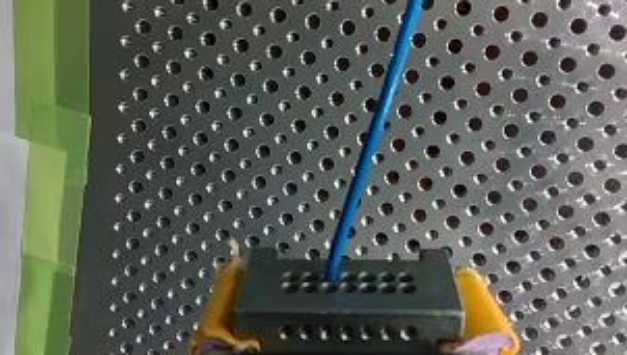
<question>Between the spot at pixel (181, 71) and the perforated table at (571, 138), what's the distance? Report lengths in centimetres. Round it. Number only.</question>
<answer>23</answer>
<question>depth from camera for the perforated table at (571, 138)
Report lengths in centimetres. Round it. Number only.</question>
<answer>34</answer>
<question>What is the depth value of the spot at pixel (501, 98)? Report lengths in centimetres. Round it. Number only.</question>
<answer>34</answer>
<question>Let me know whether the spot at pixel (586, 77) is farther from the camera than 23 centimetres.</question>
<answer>yes</answer>
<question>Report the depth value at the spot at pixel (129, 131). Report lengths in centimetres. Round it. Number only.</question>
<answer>40</answer>
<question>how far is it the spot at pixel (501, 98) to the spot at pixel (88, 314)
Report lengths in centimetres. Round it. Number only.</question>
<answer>31</answer>
